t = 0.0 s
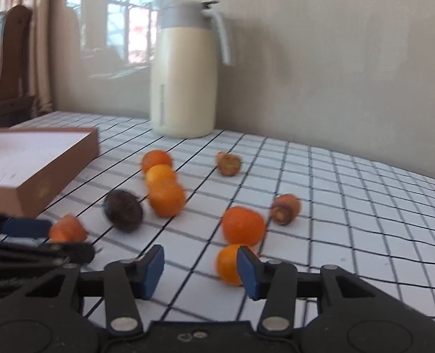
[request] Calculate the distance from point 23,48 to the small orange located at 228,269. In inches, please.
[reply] 36 inches.
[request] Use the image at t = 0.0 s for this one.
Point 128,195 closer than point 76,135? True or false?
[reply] True.
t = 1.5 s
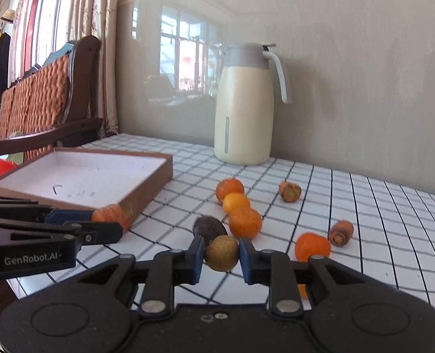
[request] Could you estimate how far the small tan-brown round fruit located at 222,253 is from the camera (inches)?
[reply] 5 inches.
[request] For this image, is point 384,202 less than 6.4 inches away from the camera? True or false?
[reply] False.
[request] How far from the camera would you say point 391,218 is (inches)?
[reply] 12 inches.
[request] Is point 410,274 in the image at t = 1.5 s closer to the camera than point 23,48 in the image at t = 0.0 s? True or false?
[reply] True.
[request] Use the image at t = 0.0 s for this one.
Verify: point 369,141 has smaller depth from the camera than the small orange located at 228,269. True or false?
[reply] False.
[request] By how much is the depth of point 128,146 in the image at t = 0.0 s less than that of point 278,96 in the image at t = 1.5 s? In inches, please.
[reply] 4 inches.
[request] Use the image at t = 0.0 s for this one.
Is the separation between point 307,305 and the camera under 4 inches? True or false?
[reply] False.
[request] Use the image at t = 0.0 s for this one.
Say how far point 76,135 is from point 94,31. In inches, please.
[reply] 17 inches.
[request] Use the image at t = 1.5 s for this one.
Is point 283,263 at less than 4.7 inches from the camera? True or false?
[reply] True.
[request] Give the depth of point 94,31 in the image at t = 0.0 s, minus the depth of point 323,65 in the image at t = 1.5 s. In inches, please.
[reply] 5 inches.
